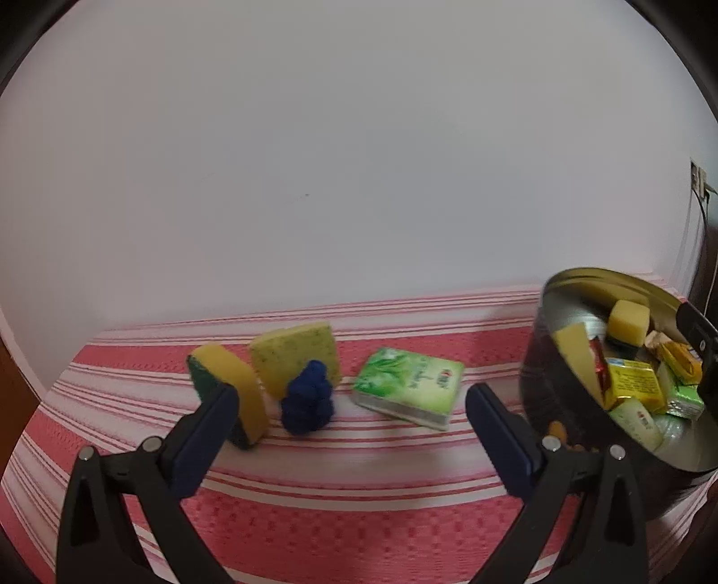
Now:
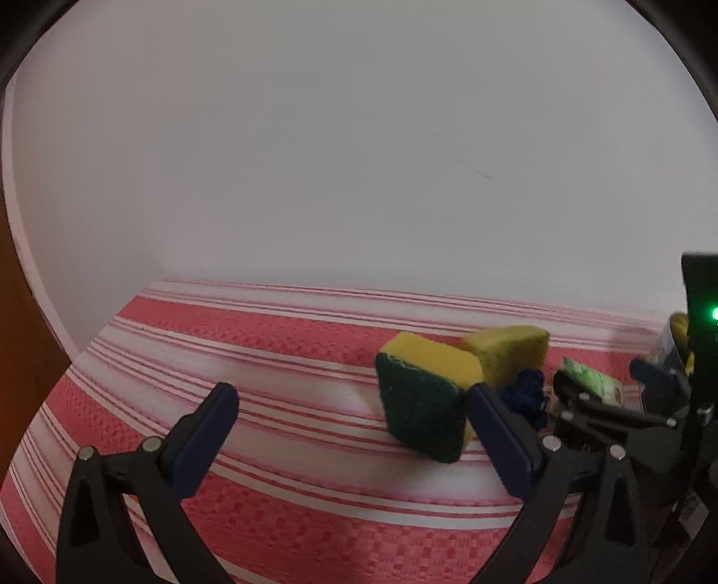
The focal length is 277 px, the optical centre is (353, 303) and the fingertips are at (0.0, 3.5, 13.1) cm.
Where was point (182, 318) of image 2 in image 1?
[134, 357]
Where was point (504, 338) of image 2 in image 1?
[276, 335]
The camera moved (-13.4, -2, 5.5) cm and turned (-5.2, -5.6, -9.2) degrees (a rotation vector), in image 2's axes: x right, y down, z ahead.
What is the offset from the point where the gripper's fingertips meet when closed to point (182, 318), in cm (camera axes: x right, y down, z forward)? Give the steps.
Match in image 1: (134, 357)
Lens distortion: too large to triangulate
Estimated depth ≈ 27.4 cm
Right of the camera ≈ -19.6 cm
Down from the camera ≈ 1.7 cm
Offset = (right, down, depth) − fingertips = (-19.6, 1.7, 27.4) − (0.0, 3.5, 13.1) = (-19.6, -1.8, 14.3) cm
Between the fingers? no
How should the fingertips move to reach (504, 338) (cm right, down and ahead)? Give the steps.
Match in image 1: (276, 335)
Lens distortion: too large to triangulate
Estimated depth ≈ 14.9 cm
Right of the camera ≈ 9.2 cm
Down from the camera ≈ 2.1 cm
Offset = (right, down, depth) − fingertips = (9.2, 2.1, 14.9) − (0.0, 3.5, 13.1) = (9.2, -1.4, 1.8) cm
Between the fingers? no
